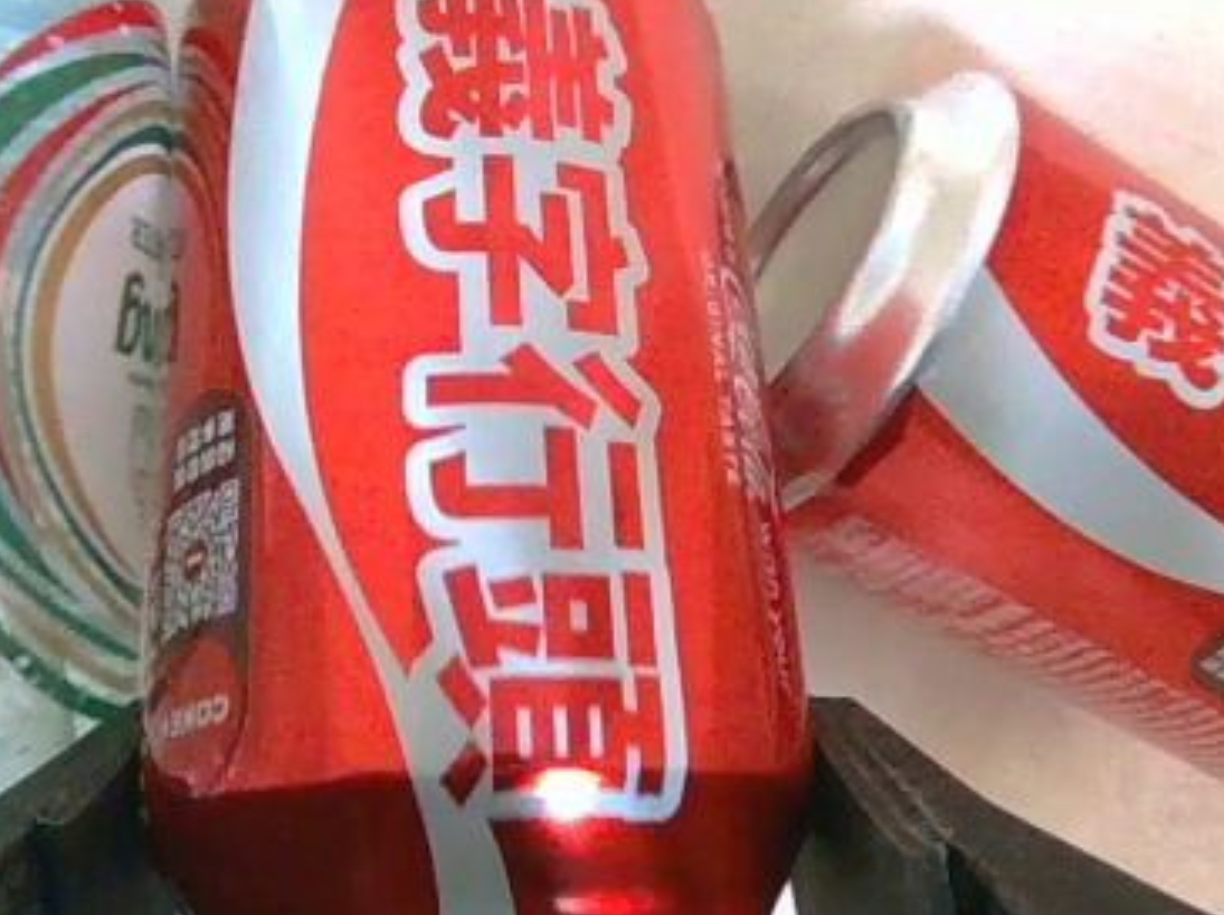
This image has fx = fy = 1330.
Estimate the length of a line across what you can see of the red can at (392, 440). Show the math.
Actual size ≈ 5.6 cm
Edges: (169, 440), (766, 440)
Size in the image = 766 − 169 = 597 px
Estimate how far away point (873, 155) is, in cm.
17.1
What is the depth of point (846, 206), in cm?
17.3
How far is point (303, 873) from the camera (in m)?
0.106
